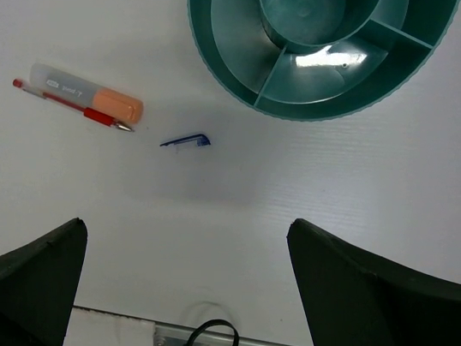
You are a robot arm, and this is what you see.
1. If this photo were mirrored left to right, would the orange stub end up on the right half?
[1] no [2] yes
[2] yes
2. A card covers exactly one half of the image, left or right. Which half must it be if the orange stub is hidden?
[1] left [2] right
[1] left
